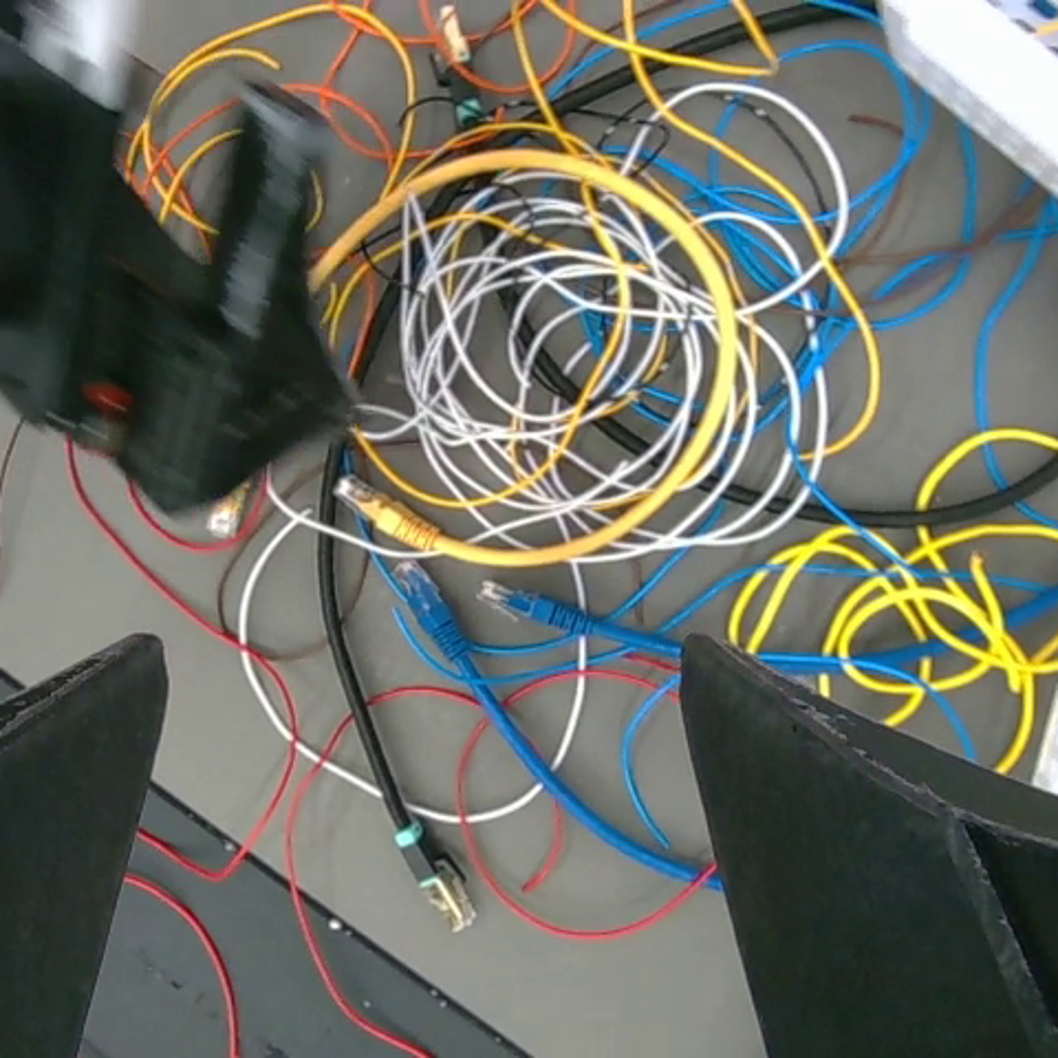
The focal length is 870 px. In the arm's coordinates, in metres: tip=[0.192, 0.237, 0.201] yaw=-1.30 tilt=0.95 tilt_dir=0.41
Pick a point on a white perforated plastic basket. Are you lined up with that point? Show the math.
White perforated plastic basket: at (979, 56)
Going straight down, the gripper lands at: (515, 620)
Gap right in the picture ≈ 0.124 m
Gap up in the picture ≈ 0.143 m
Picture right, in the arm's axes = (cos(yaw), sin(yaw)) = (cos(-1.30), sin(-1.30)) = (0.267, -0.964)
Picture up, in the arm's axes = (-sin(yaw), cos(yaw)) = (0.964, 0.267)
Move = gap right * picture right + gap up * picture up = 0.124 * (0.267, -0.964) + 0.143 * (0.964, 0.267) = (0.171, -0.081) m
Target = tip + move = (0.192, 0.237) + (0.171, -0.081) = (0.363, 0.156) m
Distance to move = sqrt(0.171^2 + (-0.081)^2) = 0.189 m
Lined up (within 0.02 m)? 0.189 >= 0.02, so no
